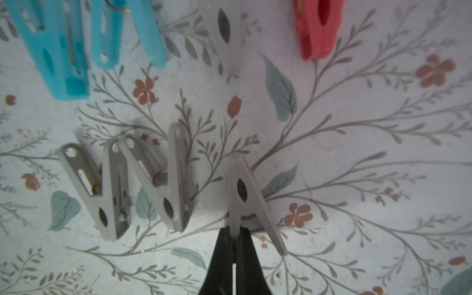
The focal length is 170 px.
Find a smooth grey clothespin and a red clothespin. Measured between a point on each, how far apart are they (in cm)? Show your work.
Smooth grey clothespin: pixel (163, 182), depth ≈ 8.9 cm
Red clothespin: pixel (318, 13), depth ≈ 6.6 cm
Offset in the image plane ≈ 9.9 cm
Depth offset = 8.9 - 6.6 = 2.3 cm
Total distance = sqrt(offset in the image plane^2 + depth offset^2) = sqrt(9.9^2 + 2.3^2) = 10.2 cm
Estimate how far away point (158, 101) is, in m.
0.089
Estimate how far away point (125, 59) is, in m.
0.085
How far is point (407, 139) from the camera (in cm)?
8.3
